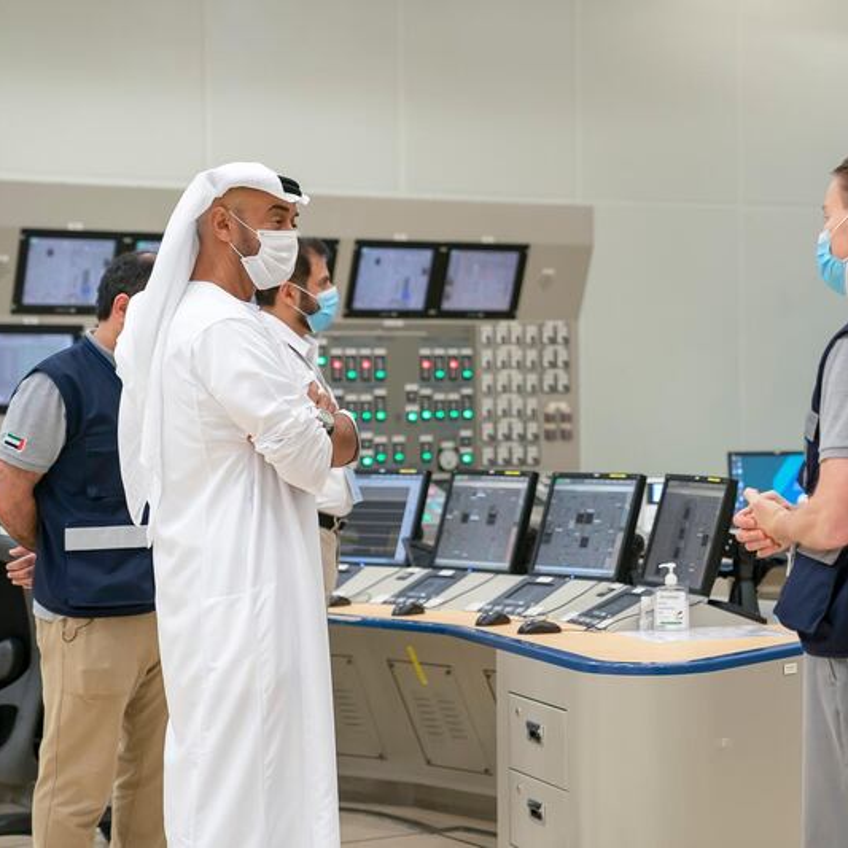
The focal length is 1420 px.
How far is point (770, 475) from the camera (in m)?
6.39
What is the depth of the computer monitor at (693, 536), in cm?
407.0
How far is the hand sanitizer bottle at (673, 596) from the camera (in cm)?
385.4
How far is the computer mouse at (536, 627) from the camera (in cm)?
387.9
